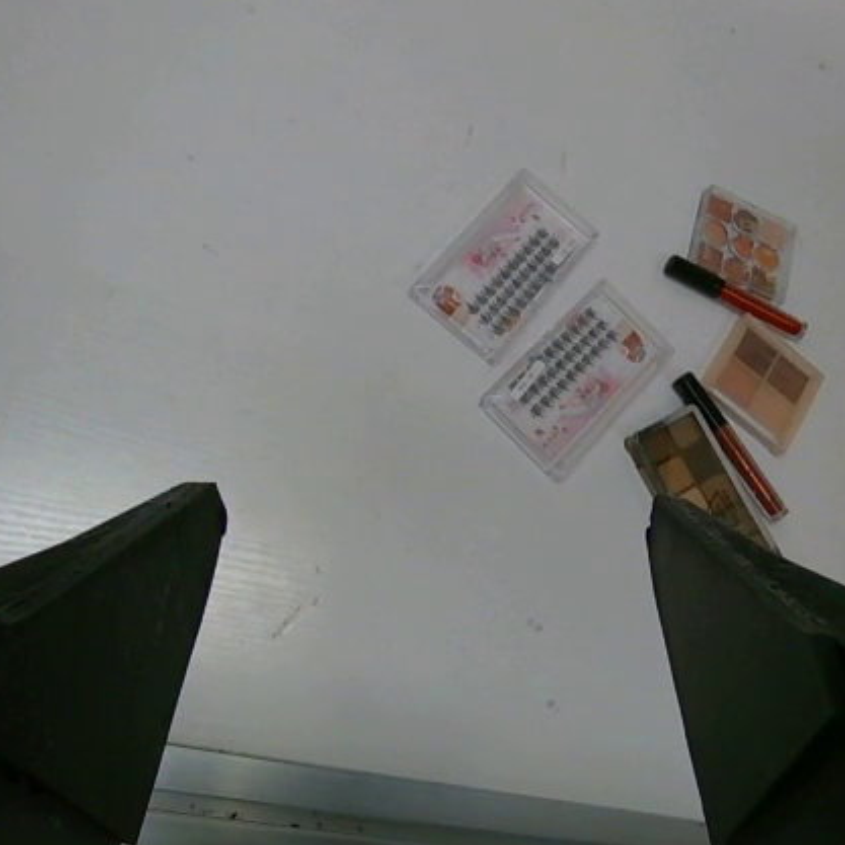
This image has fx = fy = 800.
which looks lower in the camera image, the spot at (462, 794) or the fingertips The spot at (462, 794)
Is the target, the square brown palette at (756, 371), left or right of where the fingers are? right
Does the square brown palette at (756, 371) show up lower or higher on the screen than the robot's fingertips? Higher
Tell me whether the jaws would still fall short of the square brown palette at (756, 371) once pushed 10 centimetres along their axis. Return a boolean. True
